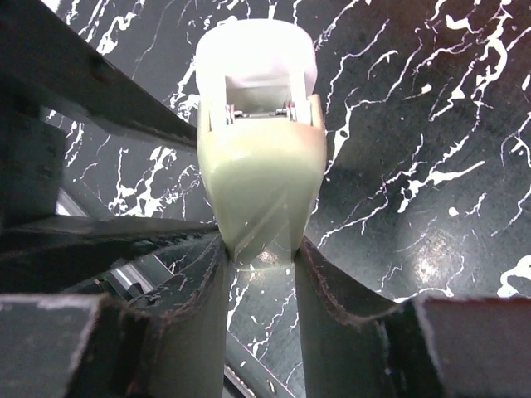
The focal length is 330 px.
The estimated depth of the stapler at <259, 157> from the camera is 6.5 centimetres.
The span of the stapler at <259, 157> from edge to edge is 2.8 centimetres.
